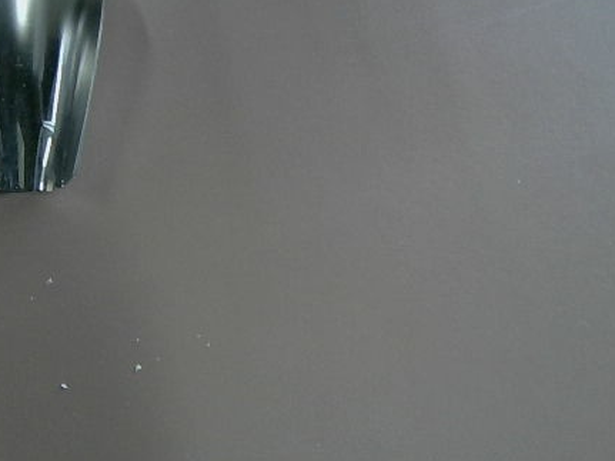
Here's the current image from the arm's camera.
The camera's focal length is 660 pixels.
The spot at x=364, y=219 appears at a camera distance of 343 mm.
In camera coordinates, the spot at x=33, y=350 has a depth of 347 mm.
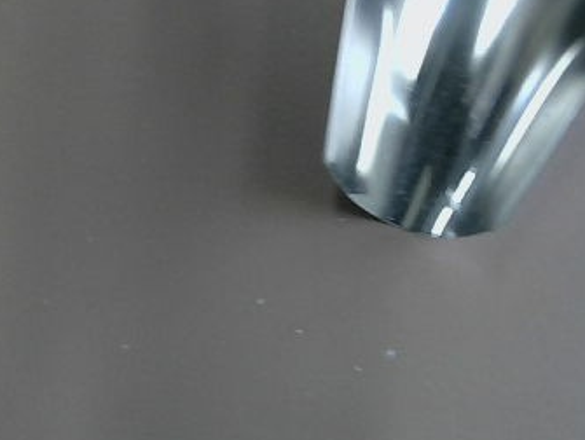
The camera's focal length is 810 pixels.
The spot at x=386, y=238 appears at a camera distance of 305 mm.
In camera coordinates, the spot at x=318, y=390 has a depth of 308 mm.
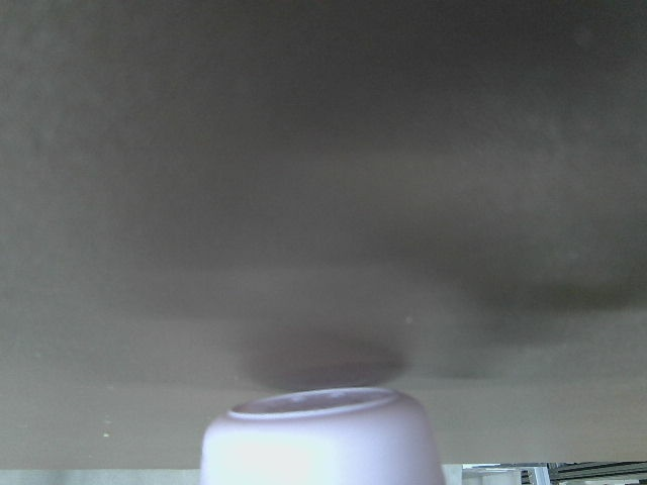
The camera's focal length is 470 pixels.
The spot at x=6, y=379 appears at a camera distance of 123 mm.
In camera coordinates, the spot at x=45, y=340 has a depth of 95 mm.
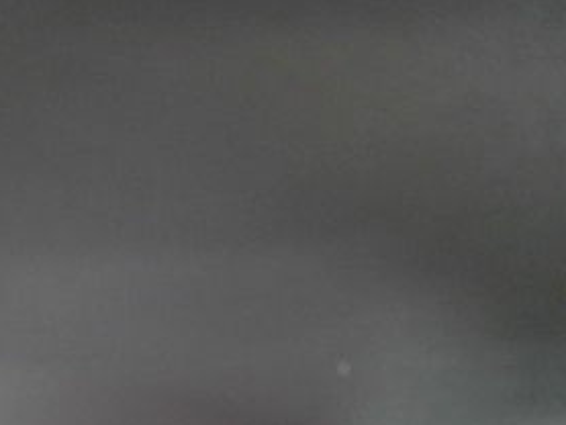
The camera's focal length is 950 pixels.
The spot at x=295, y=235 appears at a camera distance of 65 mm.
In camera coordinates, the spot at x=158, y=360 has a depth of 85 mm.
